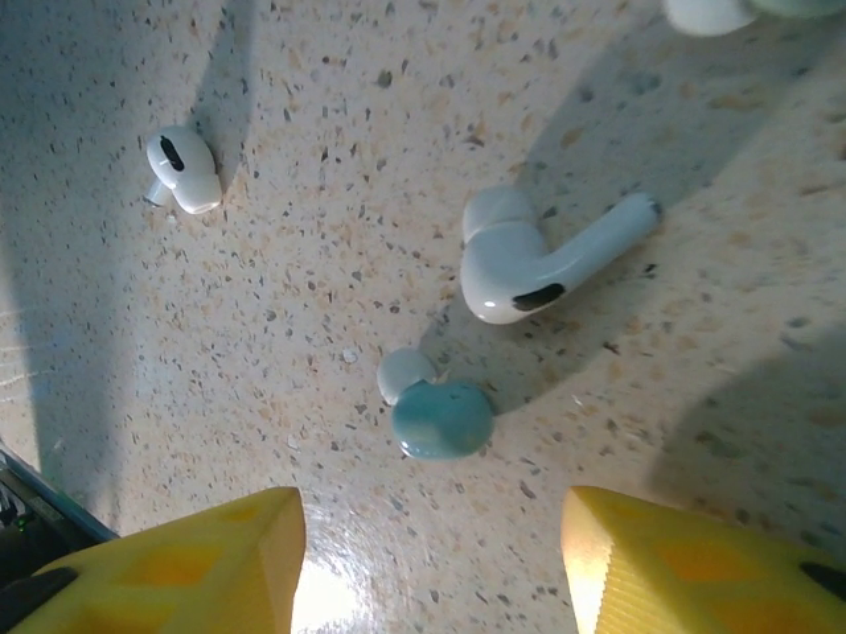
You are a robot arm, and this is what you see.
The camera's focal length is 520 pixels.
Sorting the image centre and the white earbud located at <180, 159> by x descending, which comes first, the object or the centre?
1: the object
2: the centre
2: the centre
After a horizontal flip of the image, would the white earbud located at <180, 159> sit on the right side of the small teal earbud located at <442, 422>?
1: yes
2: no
1: yes
